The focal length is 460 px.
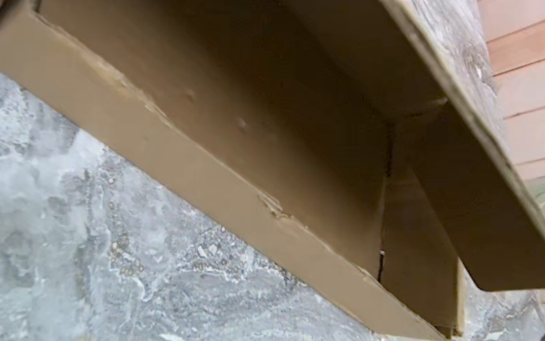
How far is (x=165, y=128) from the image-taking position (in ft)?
0.508

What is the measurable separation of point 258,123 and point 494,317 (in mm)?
366

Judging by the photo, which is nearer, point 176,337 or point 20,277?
point 20,277

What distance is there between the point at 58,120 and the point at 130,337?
8.3 cm

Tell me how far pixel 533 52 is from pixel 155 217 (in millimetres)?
733

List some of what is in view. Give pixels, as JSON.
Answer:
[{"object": "paper box", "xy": [213, 70]}]

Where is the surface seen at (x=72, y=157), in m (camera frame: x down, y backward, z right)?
(-0.005, -0.169, -0.078)

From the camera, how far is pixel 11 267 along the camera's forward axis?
145 mm

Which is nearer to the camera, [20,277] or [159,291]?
[20,277]

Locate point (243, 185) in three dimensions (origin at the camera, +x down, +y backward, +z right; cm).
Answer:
(0.5, -17.7, -1.3)

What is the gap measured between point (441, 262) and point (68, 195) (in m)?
0.224

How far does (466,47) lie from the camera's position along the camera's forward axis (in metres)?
0.634

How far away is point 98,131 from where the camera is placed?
0.568 ft

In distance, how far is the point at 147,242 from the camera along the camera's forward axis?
0.189 meters

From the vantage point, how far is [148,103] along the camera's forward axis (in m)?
0.145

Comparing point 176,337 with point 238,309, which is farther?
point 238,309

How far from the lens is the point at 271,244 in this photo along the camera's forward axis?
0.745ft

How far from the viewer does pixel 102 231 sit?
0.174 meters
